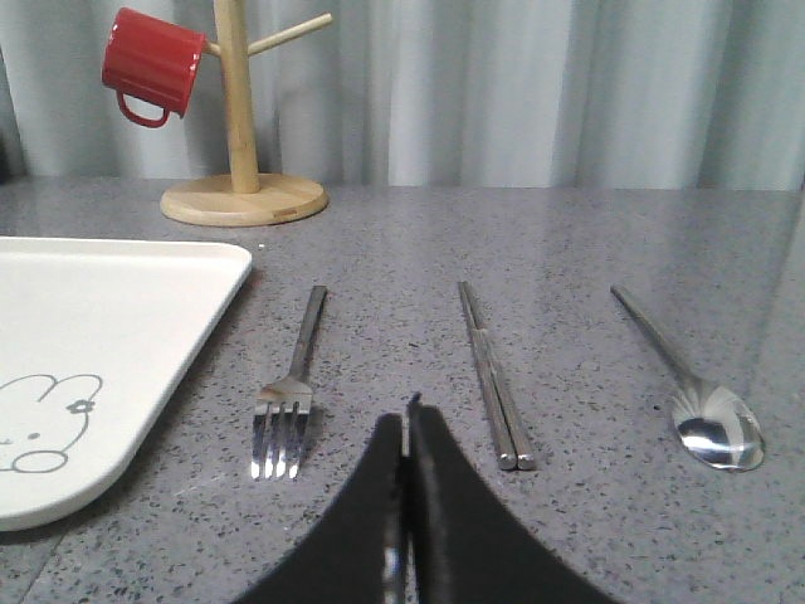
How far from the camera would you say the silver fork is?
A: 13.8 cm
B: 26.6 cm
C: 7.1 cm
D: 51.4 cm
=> B
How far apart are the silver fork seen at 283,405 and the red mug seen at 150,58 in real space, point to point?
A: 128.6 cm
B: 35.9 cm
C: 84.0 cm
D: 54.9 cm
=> B
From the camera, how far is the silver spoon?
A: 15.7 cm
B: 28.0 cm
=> B
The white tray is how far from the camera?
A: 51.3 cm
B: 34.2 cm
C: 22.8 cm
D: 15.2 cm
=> B
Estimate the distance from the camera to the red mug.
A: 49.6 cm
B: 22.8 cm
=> A
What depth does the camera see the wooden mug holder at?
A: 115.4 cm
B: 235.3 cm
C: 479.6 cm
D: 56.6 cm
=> D
